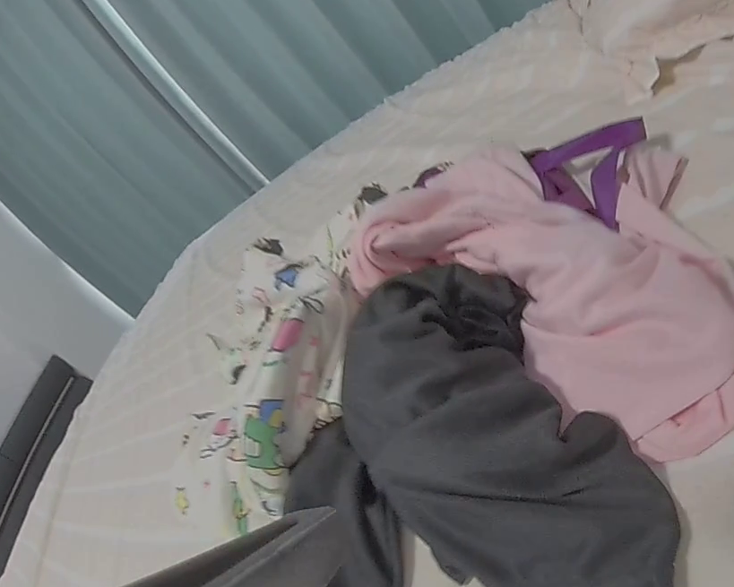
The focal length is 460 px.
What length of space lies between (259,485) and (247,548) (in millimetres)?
241

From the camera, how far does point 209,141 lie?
1.816 meters

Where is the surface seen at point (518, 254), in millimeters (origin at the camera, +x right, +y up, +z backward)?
(80, 21, -242)

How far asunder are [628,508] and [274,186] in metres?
1.310

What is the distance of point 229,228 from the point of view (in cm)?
140.0

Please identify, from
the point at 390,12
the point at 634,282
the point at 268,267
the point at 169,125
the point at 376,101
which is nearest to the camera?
the point at 634,282

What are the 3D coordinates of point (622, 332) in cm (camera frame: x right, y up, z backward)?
(11.2, -1.8, -18.6)

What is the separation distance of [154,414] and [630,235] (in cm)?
76.6

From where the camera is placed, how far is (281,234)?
893 mm

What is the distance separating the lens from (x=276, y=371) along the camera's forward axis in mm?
293

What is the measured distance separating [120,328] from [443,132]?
9.003 ft

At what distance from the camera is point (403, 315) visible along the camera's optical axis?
0.237 meters

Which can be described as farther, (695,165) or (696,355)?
(695,165)

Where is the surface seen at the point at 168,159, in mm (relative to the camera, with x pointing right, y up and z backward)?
(-852, 537, -1957)

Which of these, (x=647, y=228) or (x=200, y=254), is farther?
(x=200, y=254)

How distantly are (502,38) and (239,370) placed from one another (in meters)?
0.807

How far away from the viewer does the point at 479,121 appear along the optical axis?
585mm

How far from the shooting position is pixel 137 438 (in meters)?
0.757

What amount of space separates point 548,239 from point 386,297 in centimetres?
9.4

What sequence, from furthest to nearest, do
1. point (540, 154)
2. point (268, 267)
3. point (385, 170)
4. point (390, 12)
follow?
point (390, 12) → point (385, 170) → point (268, 267) → point (540, 154)

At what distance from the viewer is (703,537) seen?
134 mm

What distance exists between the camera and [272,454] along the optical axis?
0.295 meters

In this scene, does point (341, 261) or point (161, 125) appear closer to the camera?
point (341, 261)
